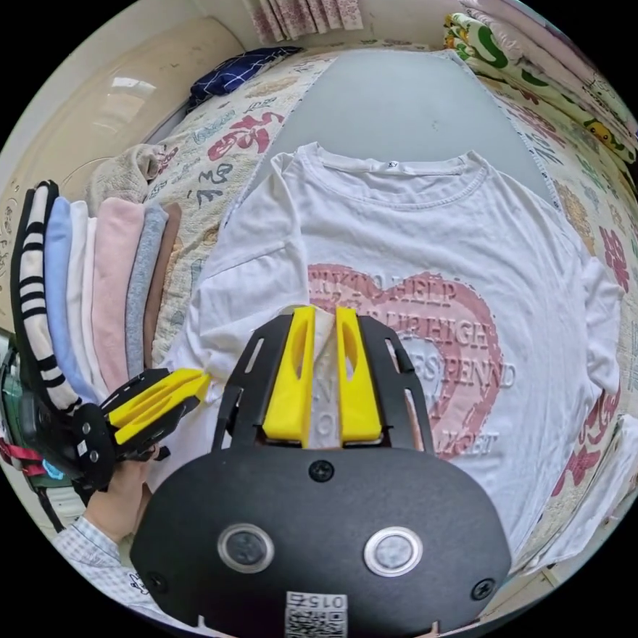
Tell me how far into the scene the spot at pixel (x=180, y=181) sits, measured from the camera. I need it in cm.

roughly 41.2 cm

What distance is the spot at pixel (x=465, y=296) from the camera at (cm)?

roughly 19.1 cm

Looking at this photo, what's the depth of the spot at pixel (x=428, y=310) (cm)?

roughly 20.0 cm

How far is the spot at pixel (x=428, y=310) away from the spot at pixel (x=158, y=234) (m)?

roughly 0.499 m

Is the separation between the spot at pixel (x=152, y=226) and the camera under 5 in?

no

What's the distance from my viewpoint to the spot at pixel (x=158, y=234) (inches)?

roughly 13.0 in

